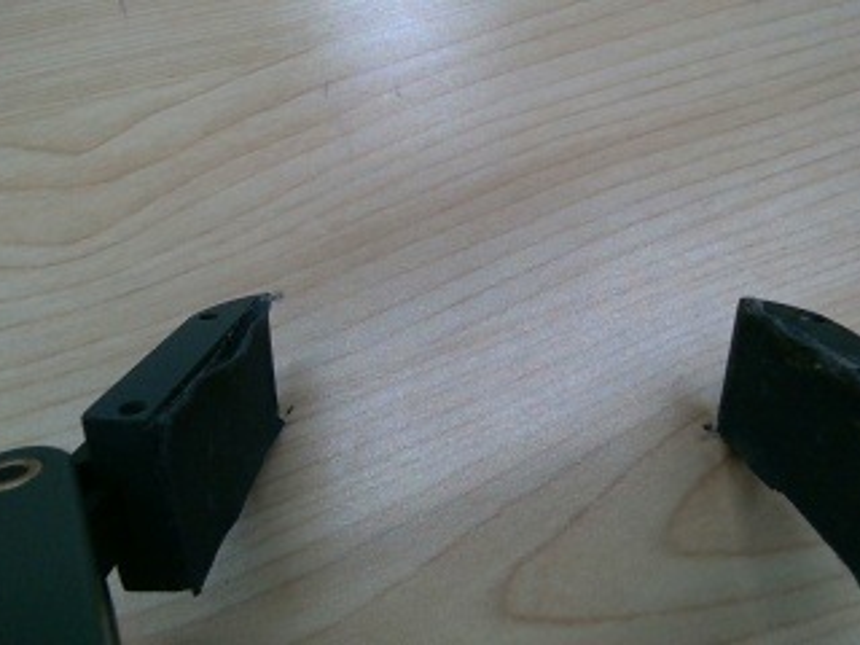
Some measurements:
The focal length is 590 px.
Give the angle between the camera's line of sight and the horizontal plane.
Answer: 64 deg.
